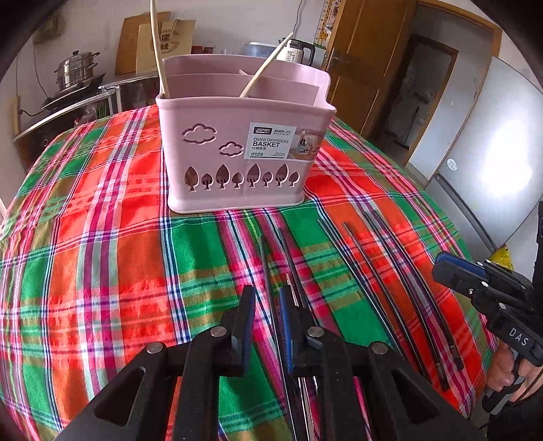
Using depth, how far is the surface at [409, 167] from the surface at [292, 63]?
Approx. 117.8 inches
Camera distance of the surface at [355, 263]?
Approx. 7.4 inches
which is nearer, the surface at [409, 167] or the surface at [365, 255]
The surface at [365, 255]
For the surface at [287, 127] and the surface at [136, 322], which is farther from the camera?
The surface at [287, 127]
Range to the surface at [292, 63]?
Approx. 6.8 inches
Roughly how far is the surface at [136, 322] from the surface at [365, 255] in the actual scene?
Approx. 8.3 inches
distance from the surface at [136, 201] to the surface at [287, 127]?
Approx. 6.4 inches
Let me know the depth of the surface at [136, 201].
Approx. 7.1 inches
